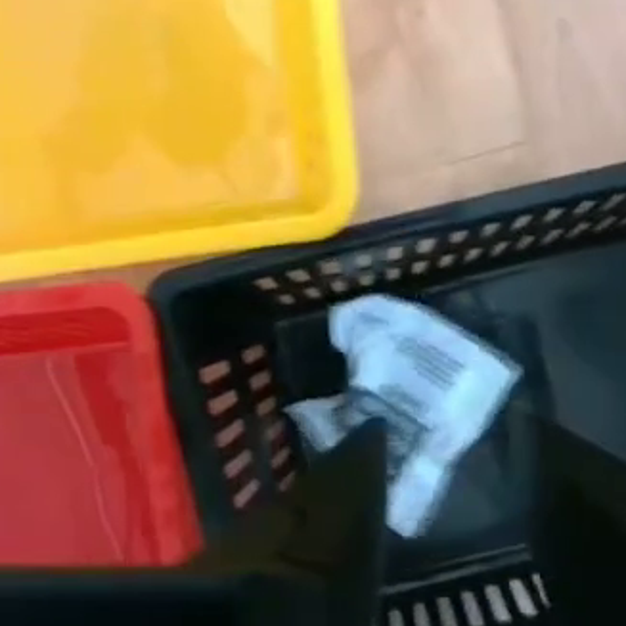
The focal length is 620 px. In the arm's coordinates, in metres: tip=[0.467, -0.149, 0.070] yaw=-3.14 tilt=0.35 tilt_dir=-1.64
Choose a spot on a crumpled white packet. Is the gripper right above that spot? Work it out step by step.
Crumpled white packet: pixel (406, 389)
Spot straight below the gripper: (425, 404)
Gap right in the picture ≈ -0.005 m
Gap up in the picture ≈ 0.004 m
Picture right, in the arm's axes = (cos(yaw), sin(yaw)) = (cos(-3.14), sin(-3.14)) = (-1.000, -0.002)
Picture up, in the arm's axes = (-sin(yaw), cos(yaw)) = (0.002, -1.000)
Move = gap right · picture right + gap up · picture up = -0.005 · (-1.000, -0.002) + 0.004 · (0.002, -1.000) = (0.005, -0.004) m
Target = tip + move = (0.467, -0.149) + (0.005, -0.004) = (0.472, -0.153) m
Distance to move = √(0.005² + (-0.004)²) = 0.006 m
Lined up (within 0.02 m)? 0.006 < 0.02, so yes
